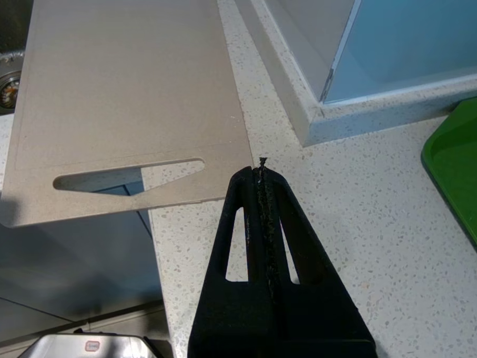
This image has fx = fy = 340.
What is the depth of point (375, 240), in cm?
30.0
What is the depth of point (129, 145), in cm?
34.9
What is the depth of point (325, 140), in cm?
34.5
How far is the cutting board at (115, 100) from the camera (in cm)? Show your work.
Actual size ≈ 24.3 cm
Edge pixels: (15, 114), (235, 85)
Size in the image = √((235 − 15)² + (114 − 85)²) = 222 px
Depth = focal length × actual size ÷ size in the image = 340 × 24.3 ÷ 222 = 37.2 cm
